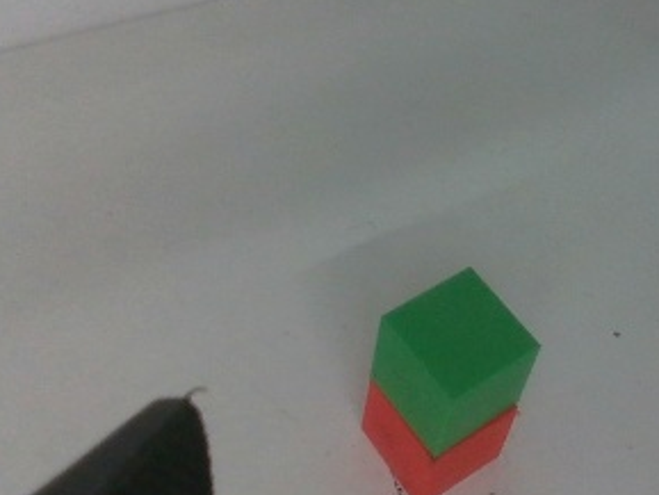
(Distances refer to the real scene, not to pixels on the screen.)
the spot at (62, 322) to the spot at (498, 119) dist:
28.6 cm.
depth reading for the spot at (498, 119):
65.5 cm.
lens-to-spot at (142, 169) distance:
62.3 cm.
the spot at (119, 96) depth (from camera):
65.8 cm.
camera-to-spot at (598, 1) distance:
73.0 cm.
